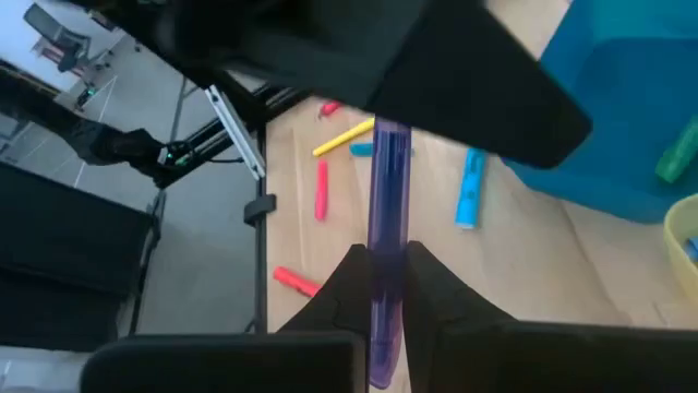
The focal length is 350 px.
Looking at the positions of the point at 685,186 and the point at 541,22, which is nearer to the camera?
the point at 685,186

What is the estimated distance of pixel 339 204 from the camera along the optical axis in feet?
1.42

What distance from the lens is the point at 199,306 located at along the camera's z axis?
1813mm

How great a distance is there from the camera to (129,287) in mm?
2115

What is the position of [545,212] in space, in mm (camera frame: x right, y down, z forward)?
(171, 11, 301)

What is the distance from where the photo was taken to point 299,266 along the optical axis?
0.43 metres

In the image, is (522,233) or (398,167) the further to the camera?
(522,233)

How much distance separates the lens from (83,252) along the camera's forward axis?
1.97m

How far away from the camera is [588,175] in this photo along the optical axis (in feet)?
0.97

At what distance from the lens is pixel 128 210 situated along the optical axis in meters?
2.28

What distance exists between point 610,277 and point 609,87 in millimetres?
171

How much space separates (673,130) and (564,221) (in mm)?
105

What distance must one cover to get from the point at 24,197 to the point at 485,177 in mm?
2346

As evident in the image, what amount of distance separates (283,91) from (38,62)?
5581 mm

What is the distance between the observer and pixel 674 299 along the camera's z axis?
236 mm

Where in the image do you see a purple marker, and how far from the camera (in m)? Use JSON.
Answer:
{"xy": [388, 246], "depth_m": 0.097}

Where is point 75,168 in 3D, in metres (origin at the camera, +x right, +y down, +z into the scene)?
(-2.853, -0.324, 3.703)

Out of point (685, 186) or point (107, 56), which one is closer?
point (685, 186)
